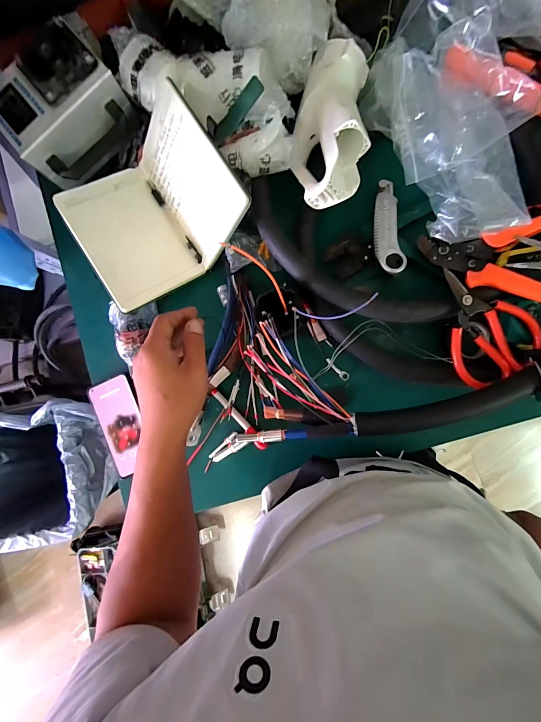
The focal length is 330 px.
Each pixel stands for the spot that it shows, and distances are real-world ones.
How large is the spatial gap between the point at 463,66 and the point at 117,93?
46.9 centimetres

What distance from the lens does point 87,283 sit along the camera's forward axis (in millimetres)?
530

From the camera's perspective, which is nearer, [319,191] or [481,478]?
[319,191]

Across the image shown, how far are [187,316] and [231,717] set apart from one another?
30.2 centimetres

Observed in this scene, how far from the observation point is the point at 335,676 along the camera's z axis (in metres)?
0.17

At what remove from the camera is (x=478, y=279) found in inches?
17.24

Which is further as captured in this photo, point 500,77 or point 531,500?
point 531,500

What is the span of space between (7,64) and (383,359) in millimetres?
704

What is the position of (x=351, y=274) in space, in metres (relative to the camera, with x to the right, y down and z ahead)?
(0.120, -0.128, 0.482)

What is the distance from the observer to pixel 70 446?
0.87 m

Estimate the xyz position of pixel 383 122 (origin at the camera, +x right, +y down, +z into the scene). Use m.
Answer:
(0.162, -0.342, 0.469)

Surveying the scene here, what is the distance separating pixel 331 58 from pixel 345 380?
44.9 cm

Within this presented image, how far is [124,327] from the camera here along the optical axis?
1.633ft

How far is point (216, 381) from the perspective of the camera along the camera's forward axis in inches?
18.68

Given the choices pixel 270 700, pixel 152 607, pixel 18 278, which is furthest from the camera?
pixel 18 278

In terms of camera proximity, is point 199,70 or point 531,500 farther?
point 531,500

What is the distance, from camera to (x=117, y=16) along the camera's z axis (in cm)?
55.3

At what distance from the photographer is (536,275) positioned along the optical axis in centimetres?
44.5

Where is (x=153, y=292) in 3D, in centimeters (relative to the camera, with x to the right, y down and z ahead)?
(-18.1, -10.6, 50.6)

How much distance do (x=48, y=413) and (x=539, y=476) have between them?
1.68 meters

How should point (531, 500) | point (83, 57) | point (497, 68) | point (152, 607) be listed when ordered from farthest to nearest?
point (531, 500) → point (83, 57) → point (497, 68) → point (152, 607)

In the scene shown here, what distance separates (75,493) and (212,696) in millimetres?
850

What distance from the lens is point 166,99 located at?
44.3 cm
